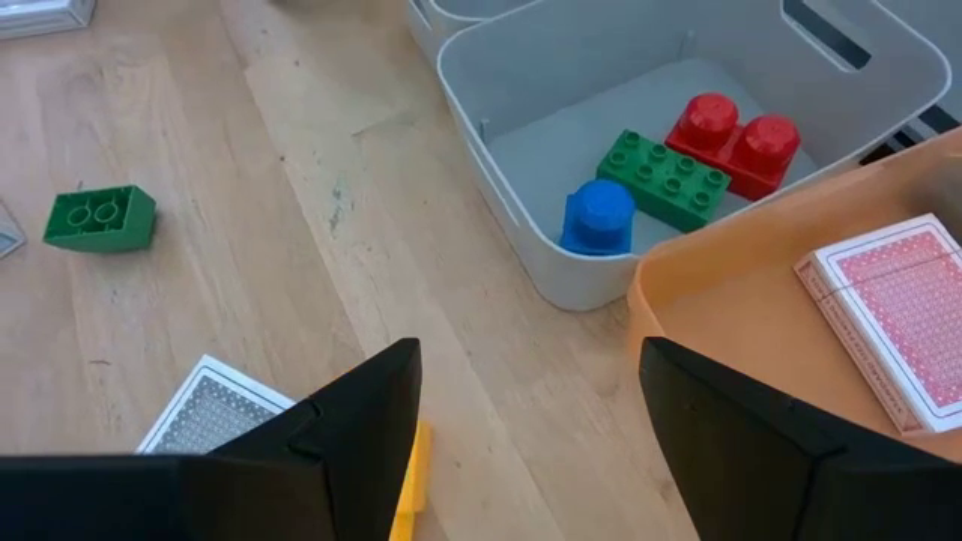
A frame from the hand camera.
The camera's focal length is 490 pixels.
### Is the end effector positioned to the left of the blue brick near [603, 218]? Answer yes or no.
Yes

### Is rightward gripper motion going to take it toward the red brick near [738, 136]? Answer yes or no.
Yes

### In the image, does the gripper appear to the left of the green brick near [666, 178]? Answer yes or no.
Yes

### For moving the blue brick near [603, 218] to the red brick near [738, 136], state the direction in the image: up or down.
Up

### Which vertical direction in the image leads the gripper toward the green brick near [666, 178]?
Up

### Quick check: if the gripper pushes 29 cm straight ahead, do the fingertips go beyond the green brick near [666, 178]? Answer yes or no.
Yes

